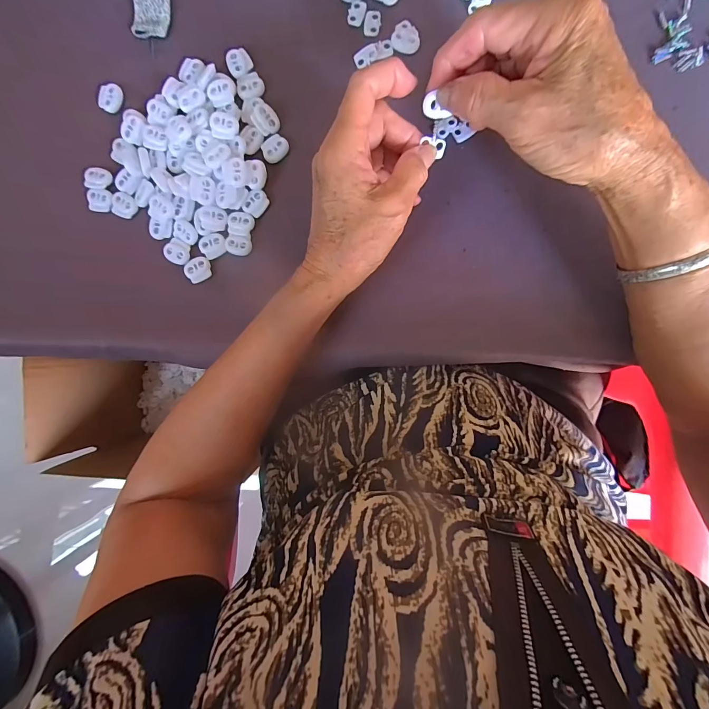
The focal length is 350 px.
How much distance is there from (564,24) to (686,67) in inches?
7.14

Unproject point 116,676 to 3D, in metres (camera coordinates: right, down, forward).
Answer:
(-0.101, 0.137, 0.149)

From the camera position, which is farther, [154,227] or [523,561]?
[154,227]

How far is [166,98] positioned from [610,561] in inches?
17.18

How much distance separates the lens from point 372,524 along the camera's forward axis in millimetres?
190

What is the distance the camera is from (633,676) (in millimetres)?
138

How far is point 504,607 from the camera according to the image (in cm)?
15.5

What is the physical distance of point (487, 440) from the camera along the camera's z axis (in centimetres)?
26.0

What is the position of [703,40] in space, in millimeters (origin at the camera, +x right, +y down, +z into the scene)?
(259, -233, 260)

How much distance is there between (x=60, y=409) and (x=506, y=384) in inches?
28.26

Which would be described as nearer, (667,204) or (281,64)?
(667,204)

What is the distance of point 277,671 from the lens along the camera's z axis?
0.145m

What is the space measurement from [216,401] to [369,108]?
0.214 m

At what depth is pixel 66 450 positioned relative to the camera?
2.052ft

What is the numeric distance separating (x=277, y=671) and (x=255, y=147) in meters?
0.336

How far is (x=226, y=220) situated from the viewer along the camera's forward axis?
0.948 ft

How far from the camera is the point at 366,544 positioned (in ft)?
0.588

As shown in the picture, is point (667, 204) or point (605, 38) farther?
point (667, 204)

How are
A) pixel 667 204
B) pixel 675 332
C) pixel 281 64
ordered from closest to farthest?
pixel 667 204, pixel 675 332, pixel 281 64

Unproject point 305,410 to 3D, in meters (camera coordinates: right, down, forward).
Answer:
(-0.046, 0.053, 0.328)

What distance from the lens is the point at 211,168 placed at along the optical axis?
0.280m

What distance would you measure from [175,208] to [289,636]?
0.306m

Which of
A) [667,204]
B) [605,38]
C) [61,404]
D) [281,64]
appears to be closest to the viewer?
[605,38]
